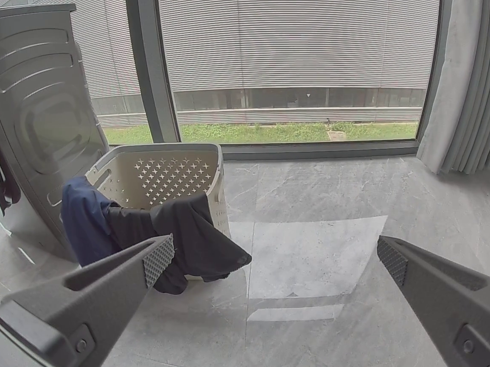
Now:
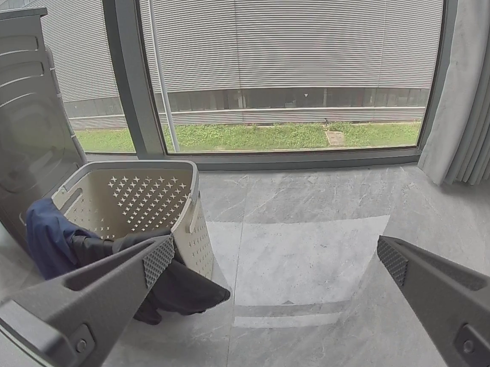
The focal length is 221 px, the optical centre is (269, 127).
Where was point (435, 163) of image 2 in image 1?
[432, 153]
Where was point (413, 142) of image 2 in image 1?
[412, 136]
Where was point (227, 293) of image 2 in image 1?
[249, 258]
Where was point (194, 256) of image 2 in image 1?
[218, 225]
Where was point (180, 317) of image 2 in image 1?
[203, 285]
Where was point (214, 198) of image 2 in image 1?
[228, 183]
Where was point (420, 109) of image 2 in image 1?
[420, 108]
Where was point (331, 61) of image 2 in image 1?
[335, 59]
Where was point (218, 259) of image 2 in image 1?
[234, 236]
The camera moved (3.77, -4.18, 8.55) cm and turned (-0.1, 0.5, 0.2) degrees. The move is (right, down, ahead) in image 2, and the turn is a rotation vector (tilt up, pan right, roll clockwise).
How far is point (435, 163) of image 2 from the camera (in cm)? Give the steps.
Same point in image 1: (432, 153)
Lens distortion: too large to triangulate
Estimated depth ~ 87.2 cm
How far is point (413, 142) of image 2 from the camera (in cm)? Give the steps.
Same point in image 1: (412, 136)
Lens distortion: too large to triangulate
Estimated depth ~ 114.6 cm
